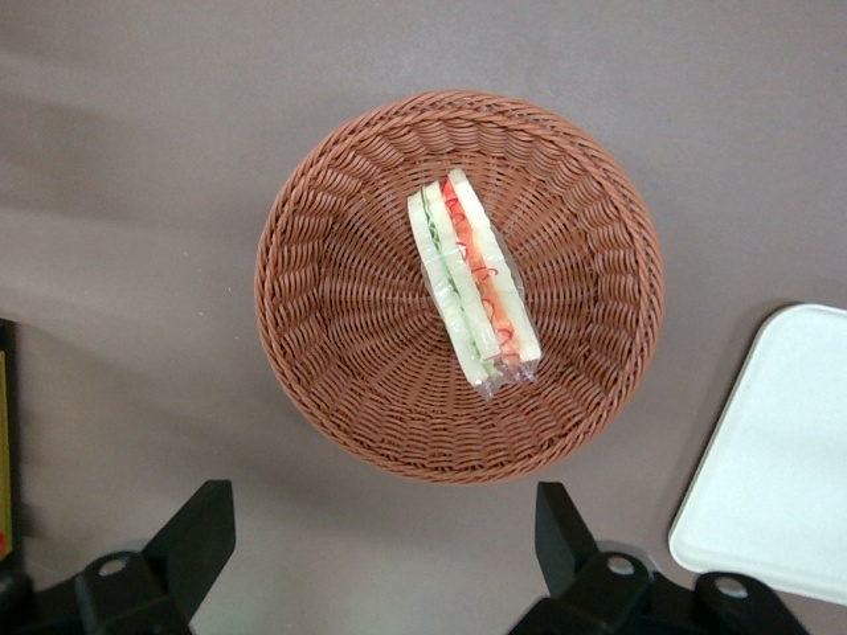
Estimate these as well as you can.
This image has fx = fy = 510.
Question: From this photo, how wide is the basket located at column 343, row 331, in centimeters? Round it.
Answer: 29cm

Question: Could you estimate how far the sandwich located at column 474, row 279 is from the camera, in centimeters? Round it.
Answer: 32cm

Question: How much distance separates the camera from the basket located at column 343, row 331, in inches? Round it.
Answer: 17in

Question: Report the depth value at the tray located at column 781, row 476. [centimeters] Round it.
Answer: 45cm

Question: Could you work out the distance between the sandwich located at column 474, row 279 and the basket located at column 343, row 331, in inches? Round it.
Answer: 6in

